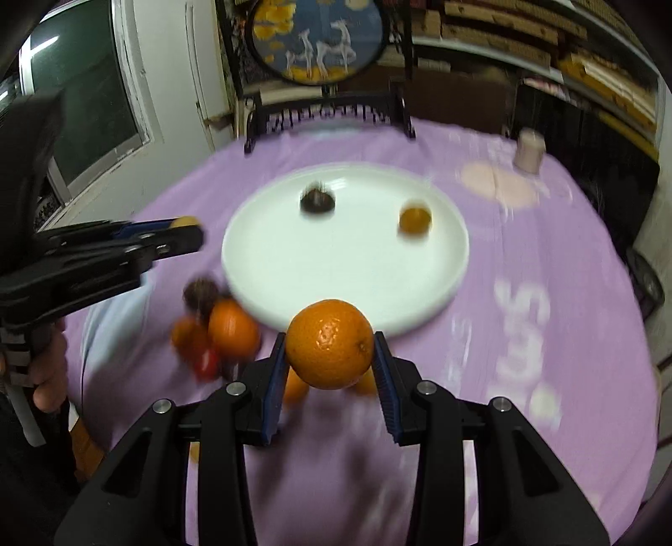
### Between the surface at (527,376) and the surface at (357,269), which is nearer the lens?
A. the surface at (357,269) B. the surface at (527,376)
B. the surface at (527,376)

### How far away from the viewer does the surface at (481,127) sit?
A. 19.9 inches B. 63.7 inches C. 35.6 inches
C. 35.6 inches

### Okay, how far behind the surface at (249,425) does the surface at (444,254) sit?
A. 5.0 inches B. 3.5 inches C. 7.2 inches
C. 7.2 inches

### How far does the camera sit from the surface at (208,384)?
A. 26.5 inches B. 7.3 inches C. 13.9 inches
B. 7.3 inches

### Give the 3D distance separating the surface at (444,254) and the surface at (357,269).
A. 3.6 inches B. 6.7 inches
A. 3.6 inches

